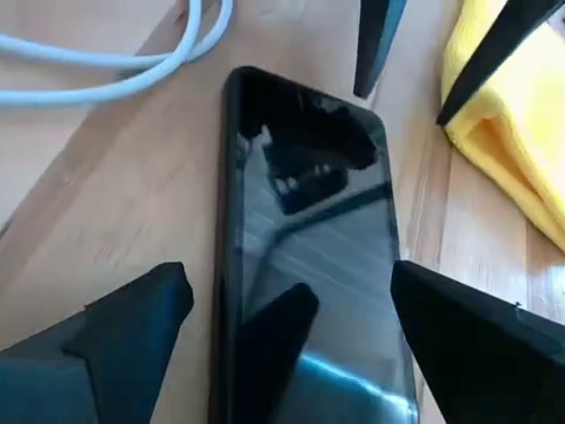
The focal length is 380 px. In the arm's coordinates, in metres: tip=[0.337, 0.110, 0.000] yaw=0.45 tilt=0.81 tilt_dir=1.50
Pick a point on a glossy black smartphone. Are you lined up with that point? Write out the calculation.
Glossy black smartphone: pixel (312, 249)
Going straight down, the gripper lands at: (282, 284)
Error right in the image ≈ 0.011 m
Error up in the image ≈ 0.012 m
Image right, in the arm's axes = (cos(yaw), sin(yaw)) = (cos(0.45), sin(0.45)) = (0.900, 0.435)
Image up, in the arm's axes = (-sin(yaw), cos(yaw)) = (-0.435, 0.900)
Move = error right * image right + error up * image up = 0.011 * (0.900, 0.435) + 0.012 * (-0.435, 0.900) = (0.005, 0.016) m
Goal = tip + move = (0.337, 0.110) + (0.005, 0.016) = (0.342, 0.126) m
Length of the move = sqrt(0.005^2 + 0.016^2) = 0.017 m
Lined up (within 0.02 m)? 0.017 < 0.02, so yes
